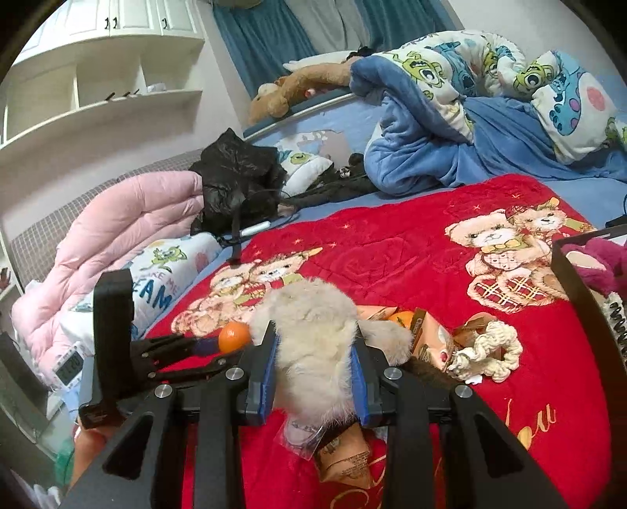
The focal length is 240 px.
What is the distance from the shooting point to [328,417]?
0.269 feet

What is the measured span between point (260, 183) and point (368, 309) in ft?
3.304

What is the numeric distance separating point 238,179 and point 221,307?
2.514ft

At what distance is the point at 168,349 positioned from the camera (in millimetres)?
194

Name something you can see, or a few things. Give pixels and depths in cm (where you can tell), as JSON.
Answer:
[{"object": "brown snack packets", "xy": [345, 458], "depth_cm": 12.1}, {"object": "beige fluffy plush toy", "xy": [314, 333], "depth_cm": 9.8}, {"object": "rope knot toy", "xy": [488, 352]}]

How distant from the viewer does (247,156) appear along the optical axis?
1177 mm

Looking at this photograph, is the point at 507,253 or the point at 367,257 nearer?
the point at 507,253

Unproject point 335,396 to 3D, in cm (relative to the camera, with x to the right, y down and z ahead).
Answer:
(0.9, 5.1, 8.4)

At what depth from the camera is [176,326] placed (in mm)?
432

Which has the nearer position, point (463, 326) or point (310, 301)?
point (310, 301)

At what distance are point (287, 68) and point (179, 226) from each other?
1.458 metres

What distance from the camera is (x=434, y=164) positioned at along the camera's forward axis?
65.4 cm

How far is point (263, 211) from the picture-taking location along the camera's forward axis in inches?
40.58

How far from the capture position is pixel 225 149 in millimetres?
1150

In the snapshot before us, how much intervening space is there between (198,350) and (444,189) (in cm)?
77.9

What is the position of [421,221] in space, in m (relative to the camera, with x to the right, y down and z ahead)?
(0.241, -0.097, 0.485)

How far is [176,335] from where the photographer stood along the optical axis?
224mm

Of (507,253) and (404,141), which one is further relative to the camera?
(404,141)
